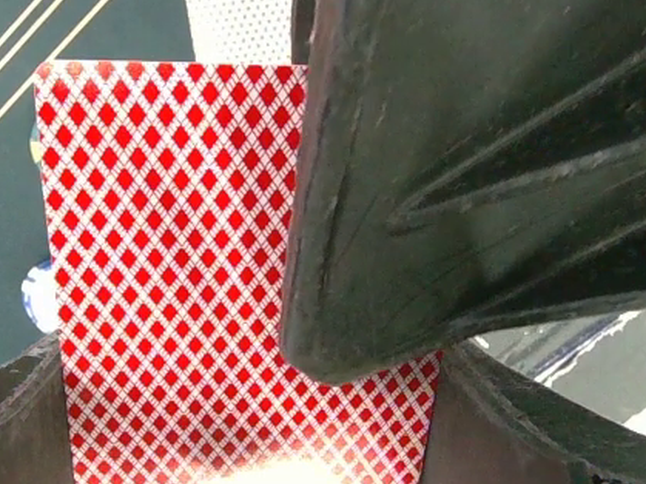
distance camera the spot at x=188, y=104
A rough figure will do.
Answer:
About 92 millimeters.
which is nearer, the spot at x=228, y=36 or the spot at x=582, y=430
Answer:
The spot at x=582, y=430.
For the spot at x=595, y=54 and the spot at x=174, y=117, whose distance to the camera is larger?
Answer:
The spot at x=174, y=117.
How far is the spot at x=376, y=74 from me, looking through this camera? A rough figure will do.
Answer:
About 62 millimeters.
